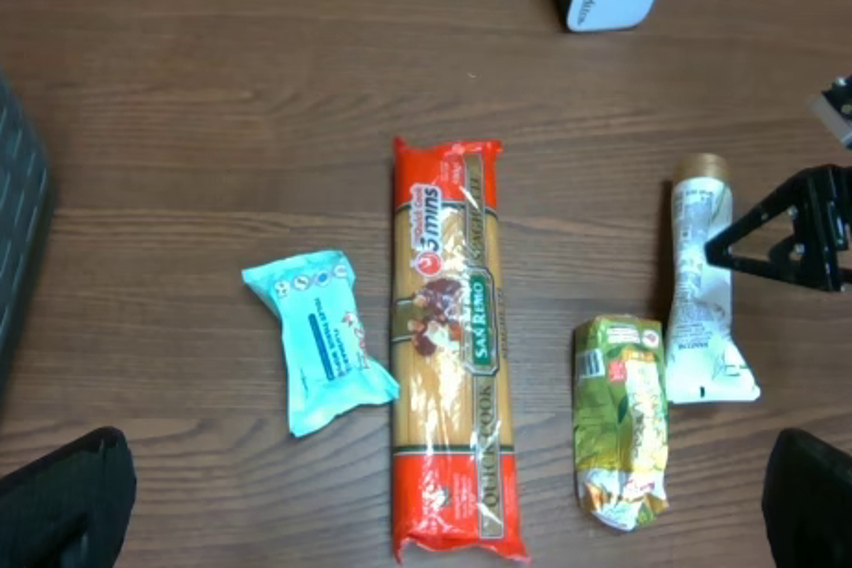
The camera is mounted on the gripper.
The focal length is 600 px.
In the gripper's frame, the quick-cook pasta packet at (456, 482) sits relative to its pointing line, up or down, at 23cm down.
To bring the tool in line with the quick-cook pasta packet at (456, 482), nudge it right.
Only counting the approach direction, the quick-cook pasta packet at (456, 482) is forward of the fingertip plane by 21cm.
